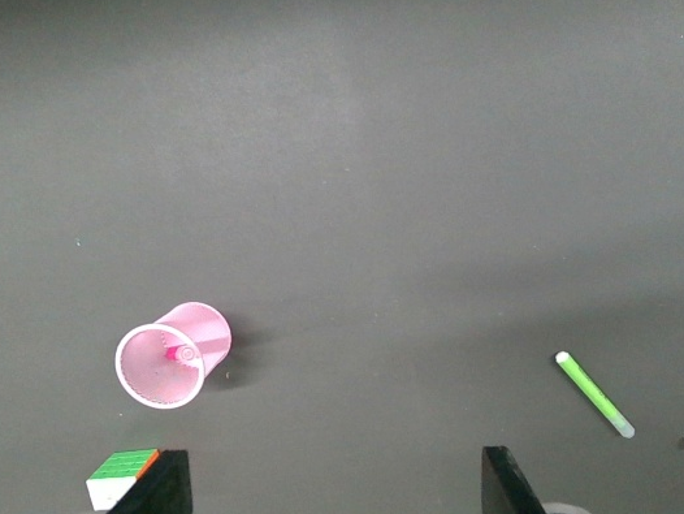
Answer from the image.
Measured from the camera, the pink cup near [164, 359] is 0.58 meters away.
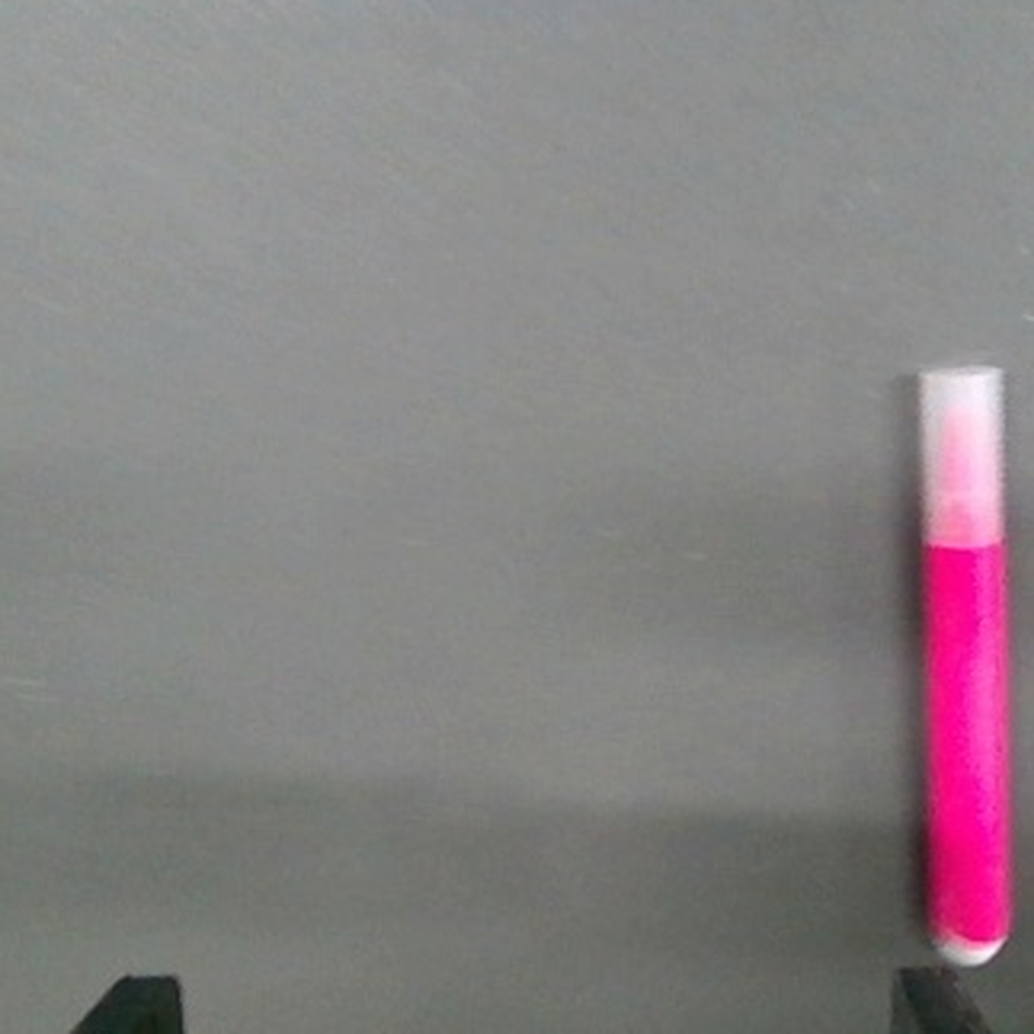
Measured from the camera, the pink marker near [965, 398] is 0.26 meters away.
